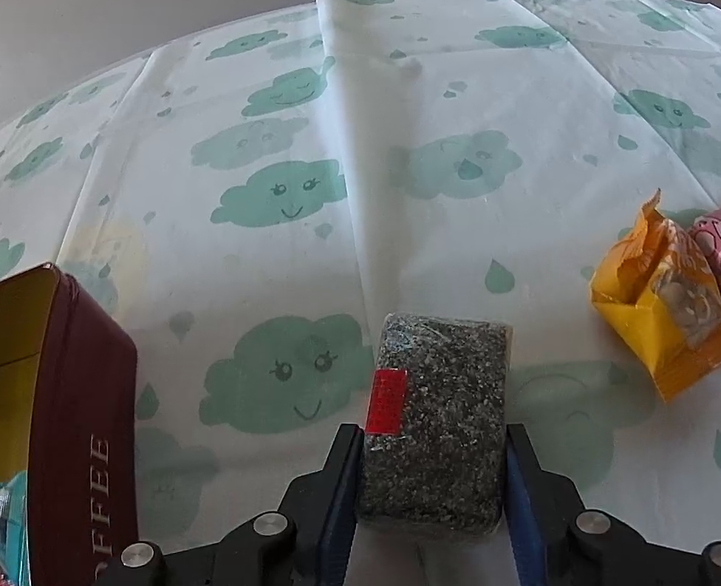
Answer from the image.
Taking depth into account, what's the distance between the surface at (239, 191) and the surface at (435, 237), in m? About 0.100 m
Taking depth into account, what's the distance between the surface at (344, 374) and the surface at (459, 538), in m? About 0.068 m
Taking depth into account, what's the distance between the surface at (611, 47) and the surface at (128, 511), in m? About 0.399 m
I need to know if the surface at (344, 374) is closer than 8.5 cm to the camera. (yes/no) No
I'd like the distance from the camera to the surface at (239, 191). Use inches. About 8.4 in
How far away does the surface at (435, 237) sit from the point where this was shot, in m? About 0.178 m
